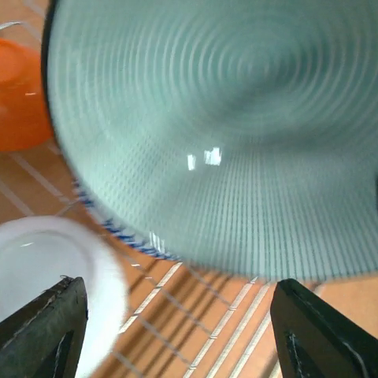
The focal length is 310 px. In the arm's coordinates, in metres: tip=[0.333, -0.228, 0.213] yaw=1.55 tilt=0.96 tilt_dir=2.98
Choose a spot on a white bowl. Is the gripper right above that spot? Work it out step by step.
White bowl: pixel (22, 276)
Spot straight below the gripper: (134, 331)
Error right in the image ≈ -0.070 m
Error up in the image ≈ 0.020 m
Image right, in the arm's axes = (cos(yaw), sin(yaw)) = (cos(1.55), sin(1.55)) = (0.021, 1.000)
Image up, in the arm's axes = (-sin(yaw), cos(yaw)) = (-1.000, 0.021)
Move = error right × image right + error up × image up = -0.070 × (0.021, 1.000) + 0.020 × (-1.000, 0.021) = (-0.021, -0.070) m
Target = tip + move = (0.333, -0.228) + (-0.021, -0.070) = (0.312, -0.298) m
Distance to move = √((-0.021)² + (-0.070)²) = 0.073 m
Lined up (within 0.02 m)? 0.073 ≥ 0.02, so no
